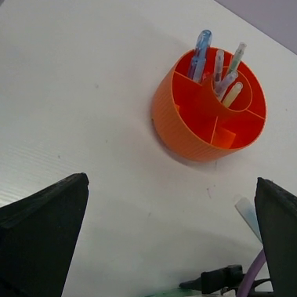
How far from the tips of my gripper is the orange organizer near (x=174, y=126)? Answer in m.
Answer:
0.248 metres
